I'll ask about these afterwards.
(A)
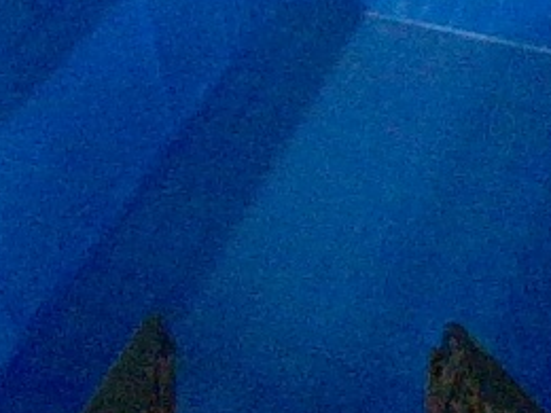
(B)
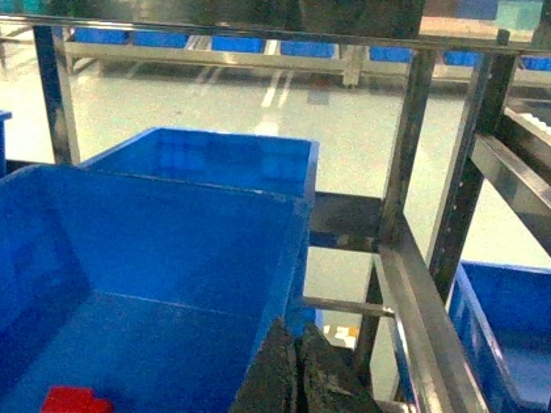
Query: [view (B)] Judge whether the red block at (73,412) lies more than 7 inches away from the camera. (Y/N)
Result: Y
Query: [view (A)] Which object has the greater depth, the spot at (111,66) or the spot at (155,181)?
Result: The spot at (155,181)
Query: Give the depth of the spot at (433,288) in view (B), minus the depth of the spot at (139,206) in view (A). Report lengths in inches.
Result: 11.3 inches
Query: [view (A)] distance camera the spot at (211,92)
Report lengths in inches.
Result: 18.9 inches
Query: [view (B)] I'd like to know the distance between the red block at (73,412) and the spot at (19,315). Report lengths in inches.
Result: 7.9 inches
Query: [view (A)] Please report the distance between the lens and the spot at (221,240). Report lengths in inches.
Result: 16.4 inches
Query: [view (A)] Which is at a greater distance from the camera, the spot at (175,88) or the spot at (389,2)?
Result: The spot at (389,2)
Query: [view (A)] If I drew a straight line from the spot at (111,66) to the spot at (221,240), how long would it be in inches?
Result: 4.0 inches
